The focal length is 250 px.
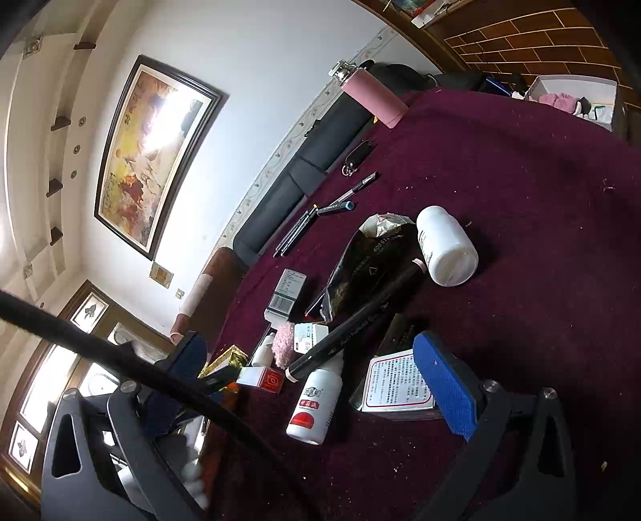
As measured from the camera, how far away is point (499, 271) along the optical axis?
0.382 ft

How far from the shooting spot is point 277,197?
5.282 feet

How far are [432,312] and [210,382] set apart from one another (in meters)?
0.21

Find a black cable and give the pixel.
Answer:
(120,357)

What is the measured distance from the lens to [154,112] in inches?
56.35

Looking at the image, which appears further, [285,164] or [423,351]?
[285,164]

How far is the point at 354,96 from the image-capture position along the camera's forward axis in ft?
1.34

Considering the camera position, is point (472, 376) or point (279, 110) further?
point (279, 110)

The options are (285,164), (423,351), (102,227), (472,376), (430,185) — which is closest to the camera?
(472,376)

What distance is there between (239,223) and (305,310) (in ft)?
5.97

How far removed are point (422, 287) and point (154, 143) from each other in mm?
2227

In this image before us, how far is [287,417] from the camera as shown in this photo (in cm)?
21.6

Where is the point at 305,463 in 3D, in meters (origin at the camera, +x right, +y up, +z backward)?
(-0.002, -0.164, -0.153)

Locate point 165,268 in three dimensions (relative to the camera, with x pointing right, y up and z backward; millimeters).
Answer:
(-1550, -55, -2363)

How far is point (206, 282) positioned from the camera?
176.0 centimetres

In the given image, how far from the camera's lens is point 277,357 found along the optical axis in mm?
267

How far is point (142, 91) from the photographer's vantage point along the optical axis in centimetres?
130.8

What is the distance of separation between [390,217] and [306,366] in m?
0.14
